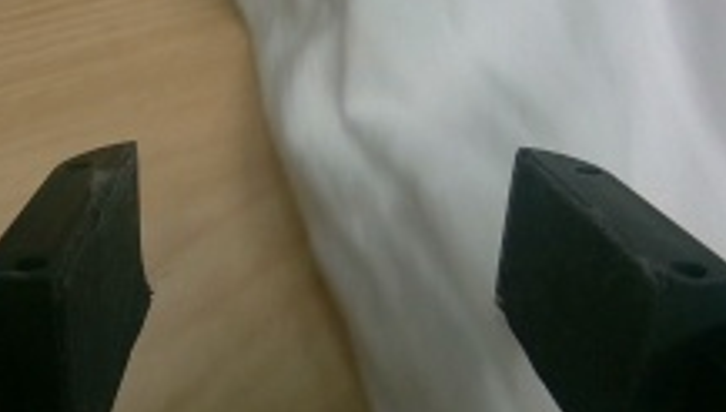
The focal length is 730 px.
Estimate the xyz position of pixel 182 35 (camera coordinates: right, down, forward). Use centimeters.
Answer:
(-4.4, -4.1, 16.9)

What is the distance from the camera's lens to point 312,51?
16.8 centimetres

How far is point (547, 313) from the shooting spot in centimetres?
9.7

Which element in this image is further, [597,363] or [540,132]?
[540,132]

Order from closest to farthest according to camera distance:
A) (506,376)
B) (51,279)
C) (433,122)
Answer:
(51,279)
(506,376)
(433,122)

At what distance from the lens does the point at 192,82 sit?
6.42 inches

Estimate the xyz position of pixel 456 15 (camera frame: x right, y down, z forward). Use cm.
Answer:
(2.2, -4.6, 17.8)

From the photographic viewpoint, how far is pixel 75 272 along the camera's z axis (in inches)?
2.81

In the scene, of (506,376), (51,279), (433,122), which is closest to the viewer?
(51,279)

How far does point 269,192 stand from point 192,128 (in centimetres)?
2.3

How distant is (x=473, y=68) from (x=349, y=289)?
6.2 cm

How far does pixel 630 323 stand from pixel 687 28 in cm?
13.3

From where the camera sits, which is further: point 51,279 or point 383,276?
point 383,276

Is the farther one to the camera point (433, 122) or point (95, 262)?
point (433, 122)

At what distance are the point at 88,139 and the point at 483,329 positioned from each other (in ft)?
0.296

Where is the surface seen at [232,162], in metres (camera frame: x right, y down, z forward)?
(-0.028, -0.009, 0.155)

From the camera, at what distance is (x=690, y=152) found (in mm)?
174

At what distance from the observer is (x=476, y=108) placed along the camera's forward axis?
166mm

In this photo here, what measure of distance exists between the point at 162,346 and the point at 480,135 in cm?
8.0

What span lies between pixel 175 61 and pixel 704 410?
5.03 inches

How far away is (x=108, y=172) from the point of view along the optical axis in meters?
0.089

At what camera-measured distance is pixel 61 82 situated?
0.157m

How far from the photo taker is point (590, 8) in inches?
7.34
